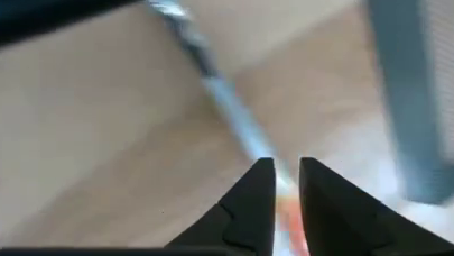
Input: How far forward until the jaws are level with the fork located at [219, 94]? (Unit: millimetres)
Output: 10 mm
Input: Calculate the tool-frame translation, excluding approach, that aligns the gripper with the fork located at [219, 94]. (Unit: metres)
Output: left by 0.021 m, up by 0.023 m
